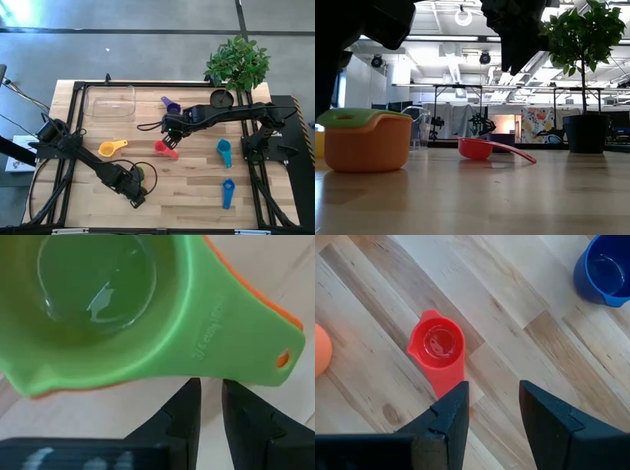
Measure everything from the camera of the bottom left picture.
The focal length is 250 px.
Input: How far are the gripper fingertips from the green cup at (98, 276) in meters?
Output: 0.079
